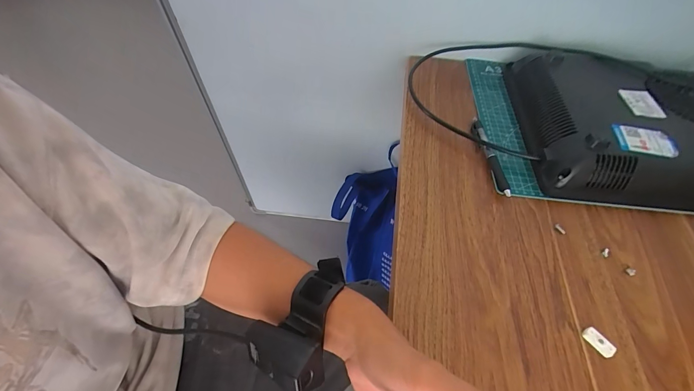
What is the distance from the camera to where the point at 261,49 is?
632mm

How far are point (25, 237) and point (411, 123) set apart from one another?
1.348ft

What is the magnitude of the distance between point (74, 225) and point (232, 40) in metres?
0.567

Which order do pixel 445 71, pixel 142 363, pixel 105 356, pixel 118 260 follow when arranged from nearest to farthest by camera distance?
pixel 118 260, pixel 105 356, pixel 142 363, pixel 445 71

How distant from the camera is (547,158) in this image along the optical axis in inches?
15.68

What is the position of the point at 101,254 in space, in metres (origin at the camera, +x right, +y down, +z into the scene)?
(-0.187, 0.045, 0.244)

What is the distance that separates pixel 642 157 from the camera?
1.220ft

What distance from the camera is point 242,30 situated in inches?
23.93

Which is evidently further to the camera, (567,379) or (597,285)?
(597,285)

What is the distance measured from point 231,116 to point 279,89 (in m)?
0.267

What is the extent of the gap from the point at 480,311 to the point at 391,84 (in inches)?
20.38

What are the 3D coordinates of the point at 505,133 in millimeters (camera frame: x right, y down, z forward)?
(228, -89, 457)

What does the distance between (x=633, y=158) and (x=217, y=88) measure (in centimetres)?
88.1

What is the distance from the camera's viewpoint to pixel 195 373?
39.3 centimetres

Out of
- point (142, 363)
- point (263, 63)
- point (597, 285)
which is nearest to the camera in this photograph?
point (597, 285)

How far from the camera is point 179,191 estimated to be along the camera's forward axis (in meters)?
0.333

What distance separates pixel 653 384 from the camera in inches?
10.94

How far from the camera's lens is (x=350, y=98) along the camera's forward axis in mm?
788

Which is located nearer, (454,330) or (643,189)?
(454,330)

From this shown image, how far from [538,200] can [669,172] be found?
146 millimetres

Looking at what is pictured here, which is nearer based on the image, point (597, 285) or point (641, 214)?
point (597, 285)

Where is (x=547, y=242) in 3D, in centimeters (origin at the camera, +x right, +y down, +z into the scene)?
(22.4, 5.3, 35.7)

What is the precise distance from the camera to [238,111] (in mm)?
917
